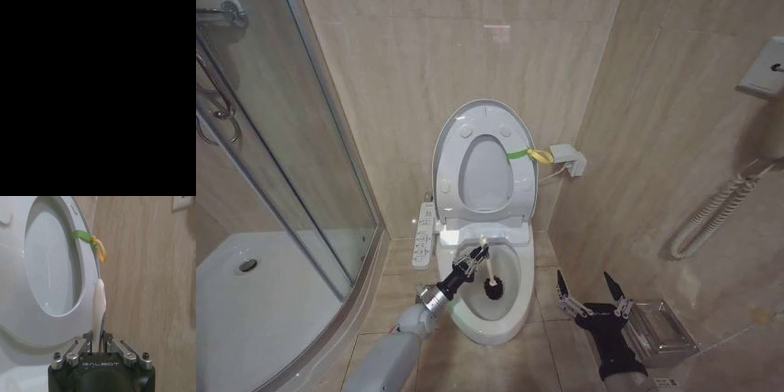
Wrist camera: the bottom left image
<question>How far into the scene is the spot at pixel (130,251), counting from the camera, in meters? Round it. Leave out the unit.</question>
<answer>0.82</answer>
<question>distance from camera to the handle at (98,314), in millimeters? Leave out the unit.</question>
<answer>214</answer>
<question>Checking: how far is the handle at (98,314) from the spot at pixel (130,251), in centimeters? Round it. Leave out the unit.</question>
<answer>67</answer>
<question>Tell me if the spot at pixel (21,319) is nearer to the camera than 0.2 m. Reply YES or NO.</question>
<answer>NO</answer>
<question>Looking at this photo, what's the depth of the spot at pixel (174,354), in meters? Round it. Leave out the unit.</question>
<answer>0.59</answer>
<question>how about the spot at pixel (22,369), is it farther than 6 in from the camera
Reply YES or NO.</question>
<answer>YES</answer>
